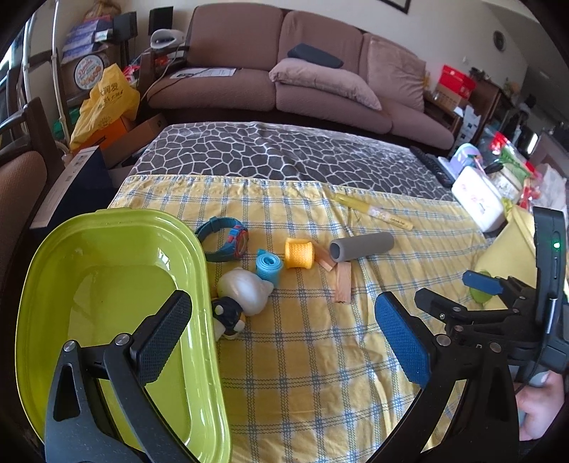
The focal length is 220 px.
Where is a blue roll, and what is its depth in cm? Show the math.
Position in the image: (269, 266)
Endpoints: (256, 264), (280, 271)
Span in pixels = √((280 - 256)² + (271 - 264)²) = 25 px
Real span ≈ 2.4 cm
Distance from the camera = focal length · real span / span in pixels = 220 · 2.4 / 25 = 21.1 cm
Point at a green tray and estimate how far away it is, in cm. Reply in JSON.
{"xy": [105, 270], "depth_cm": 18.9}
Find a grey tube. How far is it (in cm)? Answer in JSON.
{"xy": [350, 248], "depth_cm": 24.2}
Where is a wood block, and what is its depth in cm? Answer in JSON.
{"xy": [342, 296], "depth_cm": 22.5}
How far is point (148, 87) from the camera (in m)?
0.723
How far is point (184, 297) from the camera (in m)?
0.098
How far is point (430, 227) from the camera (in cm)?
35.0
